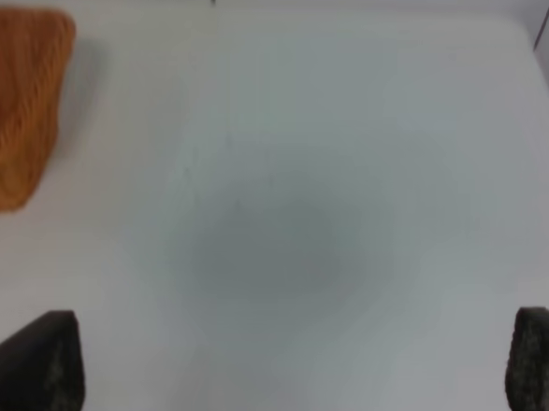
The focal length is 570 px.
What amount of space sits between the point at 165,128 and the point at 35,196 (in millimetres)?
130

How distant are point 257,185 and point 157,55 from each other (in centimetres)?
21.7

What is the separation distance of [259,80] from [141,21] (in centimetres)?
17.5

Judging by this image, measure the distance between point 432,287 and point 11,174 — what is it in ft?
1.11

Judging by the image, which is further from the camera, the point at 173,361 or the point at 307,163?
the point at 307,163

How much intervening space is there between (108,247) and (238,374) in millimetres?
151

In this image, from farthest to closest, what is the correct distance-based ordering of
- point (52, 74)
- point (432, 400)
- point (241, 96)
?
point (241, 96) → point (52, 74) → point (432, 400)

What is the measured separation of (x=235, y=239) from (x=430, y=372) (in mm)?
178

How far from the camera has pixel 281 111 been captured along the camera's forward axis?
0.56 m

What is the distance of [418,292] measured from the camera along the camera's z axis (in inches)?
17.12

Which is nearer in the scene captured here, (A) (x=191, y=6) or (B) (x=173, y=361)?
(B) (x=173, y=361)

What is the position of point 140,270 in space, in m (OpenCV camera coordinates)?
(-0.104, 0.051, 0.446)

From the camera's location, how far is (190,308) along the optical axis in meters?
0.42

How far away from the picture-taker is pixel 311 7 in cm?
68.5

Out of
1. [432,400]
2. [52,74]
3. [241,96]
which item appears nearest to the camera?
[432,400]

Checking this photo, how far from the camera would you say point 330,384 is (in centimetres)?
39.0

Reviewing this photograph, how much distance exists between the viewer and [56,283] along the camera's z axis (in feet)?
1.44

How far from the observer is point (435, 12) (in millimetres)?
685

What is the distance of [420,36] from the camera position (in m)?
0.65

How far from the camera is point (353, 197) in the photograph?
49.2 centimetres

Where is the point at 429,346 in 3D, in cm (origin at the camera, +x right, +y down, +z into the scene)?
(11.1, 10.0, 40.8)

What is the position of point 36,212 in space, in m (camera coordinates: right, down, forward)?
(-0.198, 0.006, 0.481)

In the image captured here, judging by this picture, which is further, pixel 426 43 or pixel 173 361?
pixel 426 43
